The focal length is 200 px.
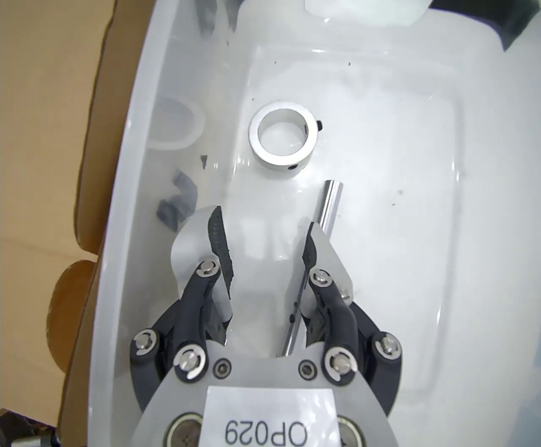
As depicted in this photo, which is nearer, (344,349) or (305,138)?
(344,349)

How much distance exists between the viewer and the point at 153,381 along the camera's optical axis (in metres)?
0.062

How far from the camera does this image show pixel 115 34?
0.231 ft

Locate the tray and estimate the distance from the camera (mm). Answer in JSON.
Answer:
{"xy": [140, 126], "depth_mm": 72}

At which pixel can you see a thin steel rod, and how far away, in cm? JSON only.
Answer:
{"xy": [330, 202], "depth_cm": 15.0}

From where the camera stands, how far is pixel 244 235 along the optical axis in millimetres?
152

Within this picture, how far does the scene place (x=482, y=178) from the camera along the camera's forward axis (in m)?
0.146

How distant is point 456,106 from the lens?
0.491ft

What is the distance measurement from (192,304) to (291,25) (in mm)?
221

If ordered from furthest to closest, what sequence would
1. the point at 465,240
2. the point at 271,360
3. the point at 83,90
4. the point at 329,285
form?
the point at 465,240 → the point at 83,90 → the point at 329,285 → the point at 271,360

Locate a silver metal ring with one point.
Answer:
(282, 136)

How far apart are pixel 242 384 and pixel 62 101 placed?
18.5 cm

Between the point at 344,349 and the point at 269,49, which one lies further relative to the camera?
the point at 269,49

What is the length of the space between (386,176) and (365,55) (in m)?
0.102

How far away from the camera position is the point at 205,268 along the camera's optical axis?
0.304 feet

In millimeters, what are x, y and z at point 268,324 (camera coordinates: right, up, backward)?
(5, -71, -148)

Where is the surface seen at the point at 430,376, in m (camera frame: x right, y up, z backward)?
(0.126, -0.111, -0.139)

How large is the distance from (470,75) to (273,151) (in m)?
0.182

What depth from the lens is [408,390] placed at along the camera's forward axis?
0.458 feet

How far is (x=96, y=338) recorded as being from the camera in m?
0.065
